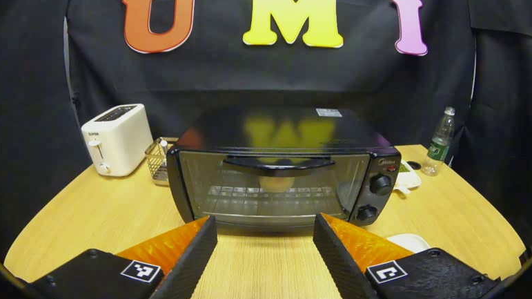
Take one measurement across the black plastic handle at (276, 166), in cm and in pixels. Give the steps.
Physical span ≈ 11.3 cm
Edge pixels: (230, 166), (325, 167)
Span in the image = √((325 - 230)² + (167 - 166)²) = 95 px
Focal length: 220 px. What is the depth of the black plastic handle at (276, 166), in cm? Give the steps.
Distance from the camera = focal length · physical span / span in the image = 220 · 11.3 / 95 = 26.2 cm
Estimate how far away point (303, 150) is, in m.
0.28
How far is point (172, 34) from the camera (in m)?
0.64
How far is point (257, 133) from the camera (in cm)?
33.1
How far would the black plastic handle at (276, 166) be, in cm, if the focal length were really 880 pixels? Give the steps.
Distance from the camera = focal length · physical span / span in the image = 880 · 11.3 / 95 = 104.7 cm
